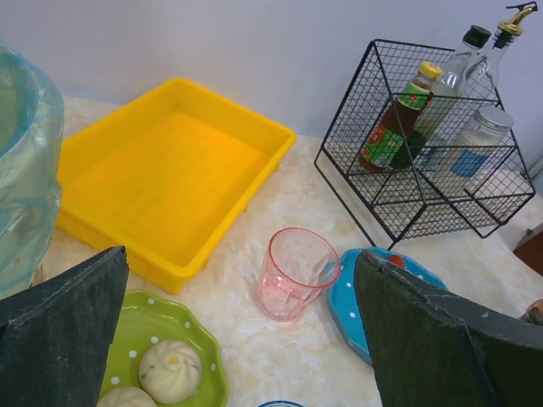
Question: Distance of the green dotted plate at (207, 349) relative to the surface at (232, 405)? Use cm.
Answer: 5.9cm

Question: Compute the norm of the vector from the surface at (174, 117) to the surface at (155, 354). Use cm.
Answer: 46.7cm

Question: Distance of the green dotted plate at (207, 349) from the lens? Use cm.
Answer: 39.8cm

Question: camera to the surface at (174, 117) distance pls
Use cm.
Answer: 70.6cm

